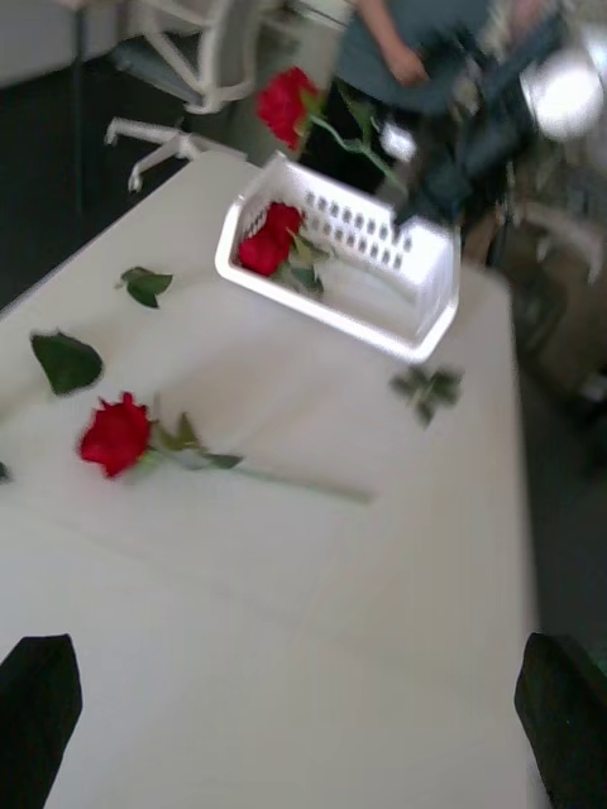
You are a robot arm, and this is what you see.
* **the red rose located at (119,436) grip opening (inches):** 2.3
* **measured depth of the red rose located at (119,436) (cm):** 49.0
